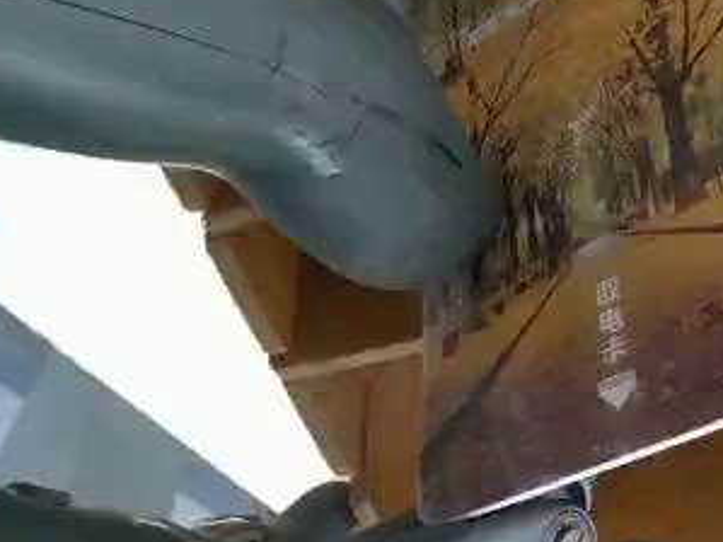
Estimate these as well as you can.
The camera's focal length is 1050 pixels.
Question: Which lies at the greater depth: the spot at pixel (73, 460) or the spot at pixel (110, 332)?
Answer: spot at pixel (73, 460)

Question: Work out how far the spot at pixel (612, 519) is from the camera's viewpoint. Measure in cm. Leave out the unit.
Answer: 22.6

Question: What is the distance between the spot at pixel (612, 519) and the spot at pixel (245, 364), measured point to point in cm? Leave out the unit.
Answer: 16.3

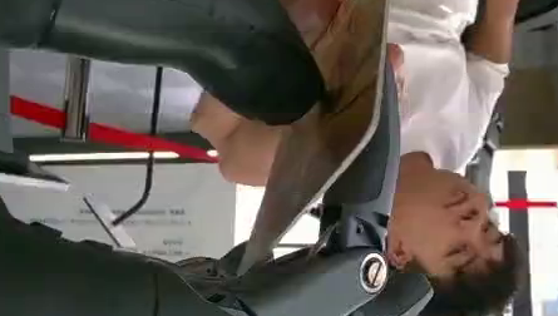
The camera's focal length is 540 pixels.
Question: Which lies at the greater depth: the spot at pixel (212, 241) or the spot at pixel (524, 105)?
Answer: spot at pixel (212, 241)

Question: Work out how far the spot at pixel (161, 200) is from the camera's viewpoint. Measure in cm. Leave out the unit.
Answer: 576.9

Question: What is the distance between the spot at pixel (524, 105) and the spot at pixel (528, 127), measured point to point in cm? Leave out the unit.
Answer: 10.7

